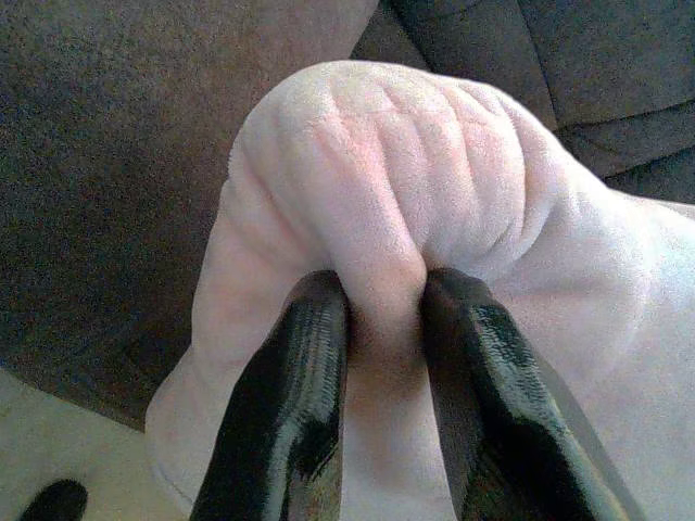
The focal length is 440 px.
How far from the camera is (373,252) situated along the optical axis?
82 millimetres

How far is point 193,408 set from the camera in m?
0.147

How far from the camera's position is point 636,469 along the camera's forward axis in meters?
0.115

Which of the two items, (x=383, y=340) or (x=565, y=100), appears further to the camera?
(x=565, y=100)

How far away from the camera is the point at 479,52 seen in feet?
1.780

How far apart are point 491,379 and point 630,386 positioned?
7.7cm

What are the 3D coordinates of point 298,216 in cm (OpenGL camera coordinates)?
(-1.2, 0.9, -9.1)

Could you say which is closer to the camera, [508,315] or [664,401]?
[508,315]

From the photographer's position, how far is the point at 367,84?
0.090 m

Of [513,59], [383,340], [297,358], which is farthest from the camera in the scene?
[513,59]

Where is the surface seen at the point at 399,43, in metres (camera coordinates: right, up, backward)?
(0.050, 0.249, -0.505)

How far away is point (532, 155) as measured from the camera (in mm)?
99

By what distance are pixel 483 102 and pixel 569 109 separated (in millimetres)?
601

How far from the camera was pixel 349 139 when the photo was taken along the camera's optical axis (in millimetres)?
82

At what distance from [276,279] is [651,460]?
10.9cm

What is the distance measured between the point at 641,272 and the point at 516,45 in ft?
1.697

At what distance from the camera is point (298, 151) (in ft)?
0.271

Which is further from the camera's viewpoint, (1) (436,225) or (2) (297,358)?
(1) (436,225)

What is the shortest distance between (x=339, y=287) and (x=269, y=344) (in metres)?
0.019

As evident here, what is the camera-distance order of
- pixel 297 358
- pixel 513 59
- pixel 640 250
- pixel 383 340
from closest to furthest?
pixel 297 358 < pixel 383 340 < pixel 640 250 < pixel 513 59

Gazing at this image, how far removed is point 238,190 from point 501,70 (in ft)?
1.817

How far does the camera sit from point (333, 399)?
0.061 m

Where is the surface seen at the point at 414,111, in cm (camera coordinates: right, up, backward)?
(1.2, 3.0, -8.7)
